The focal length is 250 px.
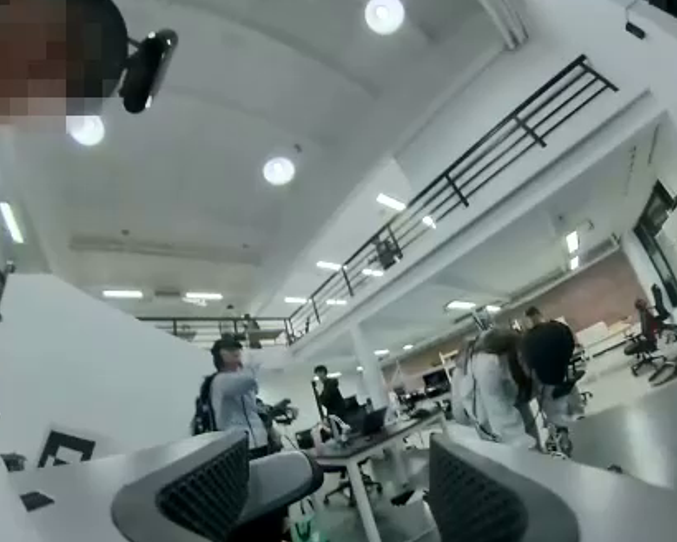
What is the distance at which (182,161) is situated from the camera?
13.869 feet

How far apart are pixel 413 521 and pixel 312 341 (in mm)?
4390

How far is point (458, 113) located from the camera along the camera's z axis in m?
3.549

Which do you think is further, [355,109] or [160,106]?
[355,109]

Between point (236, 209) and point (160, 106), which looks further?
point (236, 209)

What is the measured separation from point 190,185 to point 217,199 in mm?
647

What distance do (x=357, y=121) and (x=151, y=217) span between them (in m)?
4.797

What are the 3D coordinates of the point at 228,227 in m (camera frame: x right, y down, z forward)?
(-2.696, -1.135, 5.936)

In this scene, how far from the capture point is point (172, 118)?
139.45 inches

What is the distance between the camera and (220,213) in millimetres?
5531

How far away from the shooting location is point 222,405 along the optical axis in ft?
3.970

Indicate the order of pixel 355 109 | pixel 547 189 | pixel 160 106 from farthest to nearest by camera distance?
pixel 355 109 → pixel 160 106 → pixel 547 189

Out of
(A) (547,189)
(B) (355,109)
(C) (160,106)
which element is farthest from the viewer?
(B) (355,109)

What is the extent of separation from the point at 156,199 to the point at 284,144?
2.886 metres

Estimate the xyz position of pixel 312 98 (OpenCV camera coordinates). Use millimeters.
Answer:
(-447, -3115, 4148)

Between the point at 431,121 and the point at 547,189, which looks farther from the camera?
the point at 431,121

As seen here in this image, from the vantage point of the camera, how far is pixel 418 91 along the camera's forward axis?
390.5cm

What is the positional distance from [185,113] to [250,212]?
102.50 inches

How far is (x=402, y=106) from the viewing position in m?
4.156

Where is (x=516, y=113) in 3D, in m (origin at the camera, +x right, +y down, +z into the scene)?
(2.354, -2.223, 2.768)

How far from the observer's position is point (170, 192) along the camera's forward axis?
15.169ft

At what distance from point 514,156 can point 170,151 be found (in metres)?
5.456

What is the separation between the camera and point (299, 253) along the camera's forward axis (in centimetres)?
634.7
